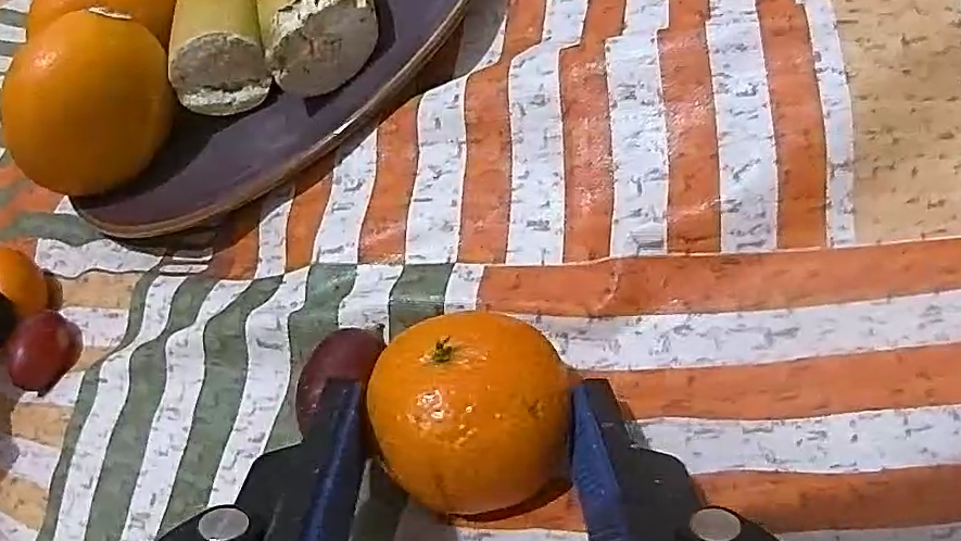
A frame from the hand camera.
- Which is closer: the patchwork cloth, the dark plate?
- The patchwork cloth.
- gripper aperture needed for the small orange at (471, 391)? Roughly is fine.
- Roughly 3 cm.
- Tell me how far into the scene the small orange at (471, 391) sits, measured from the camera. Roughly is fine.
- Roughly 11 cm.
